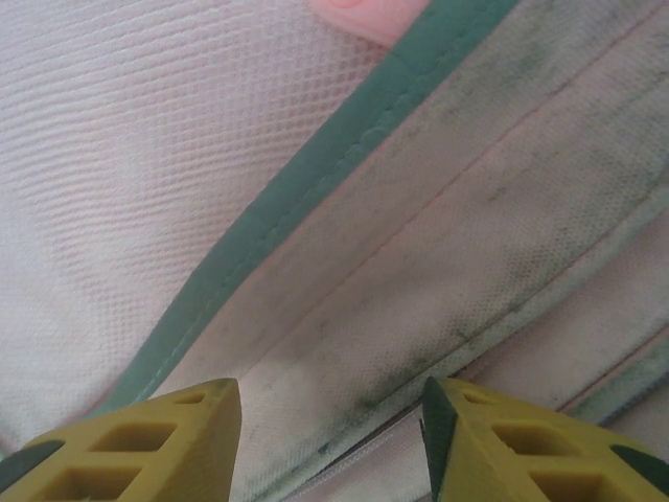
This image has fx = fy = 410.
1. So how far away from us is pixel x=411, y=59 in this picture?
9.3 cm.
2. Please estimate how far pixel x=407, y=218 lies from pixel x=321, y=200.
2.2 cm.
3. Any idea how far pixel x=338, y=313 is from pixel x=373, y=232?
2.5 cm.
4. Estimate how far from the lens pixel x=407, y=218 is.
10.3 cm.
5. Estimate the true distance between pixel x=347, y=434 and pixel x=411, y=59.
9.8 cm.
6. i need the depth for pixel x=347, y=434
11.4 cm.
